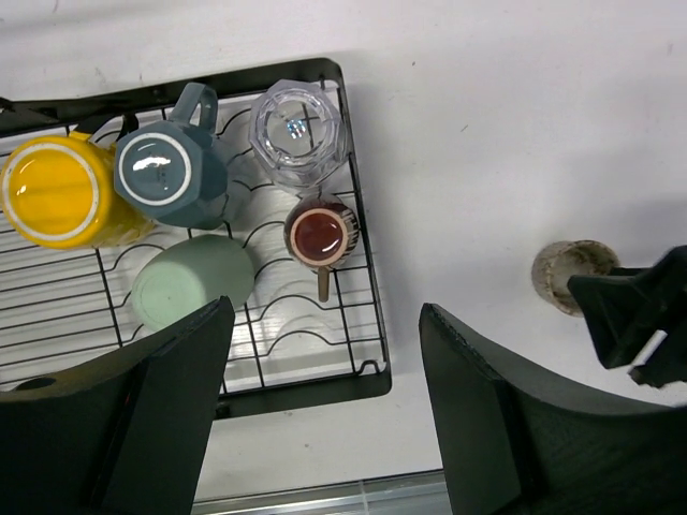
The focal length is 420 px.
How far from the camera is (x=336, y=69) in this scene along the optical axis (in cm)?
33.8

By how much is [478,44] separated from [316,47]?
0.15 meters

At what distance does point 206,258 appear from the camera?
1.031 feet

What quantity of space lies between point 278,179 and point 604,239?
0.33m

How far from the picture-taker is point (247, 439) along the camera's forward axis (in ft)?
1.44

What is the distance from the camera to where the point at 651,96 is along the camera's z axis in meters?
0.41

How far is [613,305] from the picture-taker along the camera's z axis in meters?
0.29

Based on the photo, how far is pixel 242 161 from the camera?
399mm

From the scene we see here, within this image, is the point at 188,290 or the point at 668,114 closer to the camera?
the point at 188,290

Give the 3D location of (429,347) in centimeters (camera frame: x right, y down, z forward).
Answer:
(2.8, 2.8, 13.5)

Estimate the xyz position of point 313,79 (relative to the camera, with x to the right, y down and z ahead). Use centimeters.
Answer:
(-2.4, -15.7, 36.4)

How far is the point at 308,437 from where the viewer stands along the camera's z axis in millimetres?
440

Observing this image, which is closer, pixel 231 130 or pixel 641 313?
pixel 641 313

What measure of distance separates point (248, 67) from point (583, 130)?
0.33m

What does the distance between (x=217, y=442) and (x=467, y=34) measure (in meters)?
0.48

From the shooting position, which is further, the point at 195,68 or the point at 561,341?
the point at 561,341

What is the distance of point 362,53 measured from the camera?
0.40m

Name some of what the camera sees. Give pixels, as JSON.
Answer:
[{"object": "black wire dish rack", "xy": [370, 323]}]
